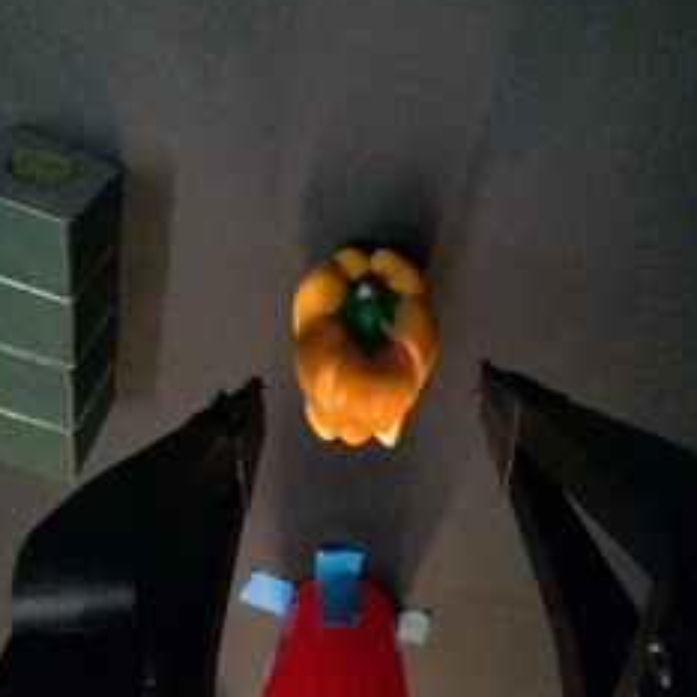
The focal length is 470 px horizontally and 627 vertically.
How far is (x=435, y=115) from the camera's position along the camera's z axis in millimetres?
150

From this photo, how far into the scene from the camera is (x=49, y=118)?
0.155 meters

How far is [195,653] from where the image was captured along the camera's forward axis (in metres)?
0.100

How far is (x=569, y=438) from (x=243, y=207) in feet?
0.393

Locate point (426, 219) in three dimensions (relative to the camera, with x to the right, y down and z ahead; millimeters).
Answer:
(27, -34, 166)

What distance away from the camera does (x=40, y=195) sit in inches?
5.35

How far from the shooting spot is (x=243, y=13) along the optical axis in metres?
0.139

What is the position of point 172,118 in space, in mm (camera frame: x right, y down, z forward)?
(-58, -57, 154)

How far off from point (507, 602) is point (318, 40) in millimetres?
242

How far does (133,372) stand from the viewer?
0.202 metres

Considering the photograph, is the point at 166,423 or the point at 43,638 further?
the point at 166,423

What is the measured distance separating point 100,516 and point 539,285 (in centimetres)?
15.4

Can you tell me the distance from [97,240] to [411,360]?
0.107 m

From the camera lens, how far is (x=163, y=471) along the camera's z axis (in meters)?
0.092

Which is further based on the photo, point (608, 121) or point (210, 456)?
point (608, 121)

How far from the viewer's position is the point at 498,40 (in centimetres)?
13.9

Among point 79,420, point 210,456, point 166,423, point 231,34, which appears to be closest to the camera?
point 210,456

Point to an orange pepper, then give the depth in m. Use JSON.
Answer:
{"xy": [363, 345], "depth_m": 0.147}
